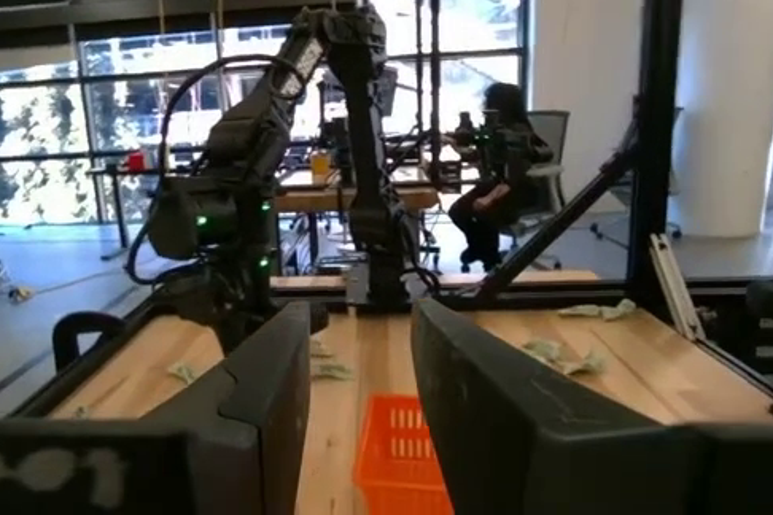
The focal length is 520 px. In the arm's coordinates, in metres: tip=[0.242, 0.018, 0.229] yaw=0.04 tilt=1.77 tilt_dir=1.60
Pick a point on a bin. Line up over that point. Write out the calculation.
Bin: at (400, 455)
Going straight down, the gripper lands: below the image
Error right in the image ≈ 0.049 m
Error up in the image ≈ 0.291 m
Image right, in the arm's axes = (cos(yaw), sin(yaw)) = (cos(0.04), sin(0.04)) = (0.999, 0.040)
Image up, in the arm's axes = (-sin(yaw), cos(yaw)) = (-0.040, 0.999)
Move = error right × image right + error up × image up = 0.049 × (0.999, 0.040) + 0.291 × (-0.040, 0.999) = (0.037, 0.293) m
New position = tip + move = (0.242, 0.018) + (0.037, 0.293) = (0.279, 0.311) m
Length of the move = √(0.037² + 0.293²) = 0.295 m
Lined up to begin with (within 0.02 m)? 0.295 ≥ 0.02, so no
